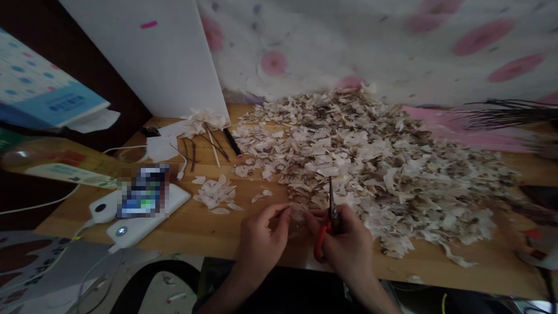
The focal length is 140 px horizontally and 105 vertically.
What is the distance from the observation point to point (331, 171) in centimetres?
31.8

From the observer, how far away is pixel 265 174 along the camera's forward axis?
33.9cm

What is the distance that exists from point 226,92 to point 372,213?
617mm

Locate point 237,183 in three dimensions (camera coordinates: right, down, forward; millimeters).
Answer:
(-102, 85, 336)

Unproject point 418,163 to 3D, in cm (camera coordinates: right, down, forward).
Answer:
(32.0, 2.2, 35.4)

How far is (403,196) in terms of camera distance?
0.933 feet

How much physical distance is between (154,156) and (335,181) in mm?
485

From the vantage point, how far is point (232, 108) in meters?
0.530

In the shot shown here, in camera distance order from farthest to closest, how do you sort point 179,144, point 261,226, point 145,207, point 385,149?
1. point 179,144
2. point 385,149
3. point 145,207
4. point 261,226

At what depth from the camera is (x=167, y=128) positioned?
43.7 cm

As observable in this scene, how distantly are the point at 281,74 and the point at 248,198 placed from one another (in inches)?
18.51

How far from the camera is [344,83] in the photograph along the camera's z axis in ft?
1.531

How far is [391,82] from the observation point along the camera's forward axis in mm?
454

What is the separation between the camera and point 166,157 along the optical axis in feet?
1.257

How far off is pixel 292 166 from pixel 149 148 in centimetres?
41.9

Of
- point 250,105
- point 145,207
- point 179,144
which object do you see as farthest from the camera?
point 250,105

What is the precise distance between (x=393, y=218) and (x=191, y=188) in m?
0.432

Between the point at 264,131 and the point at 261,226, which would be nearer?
the point at 261,226

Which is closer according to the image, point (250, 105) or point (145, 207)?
point (145, 207)

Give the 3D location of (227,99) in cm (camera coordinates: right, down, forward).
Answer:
(-19.4, -28.5, 52.2)

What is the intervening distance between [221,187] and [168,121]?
396 millimetres

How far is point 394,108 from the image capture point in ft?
1.398
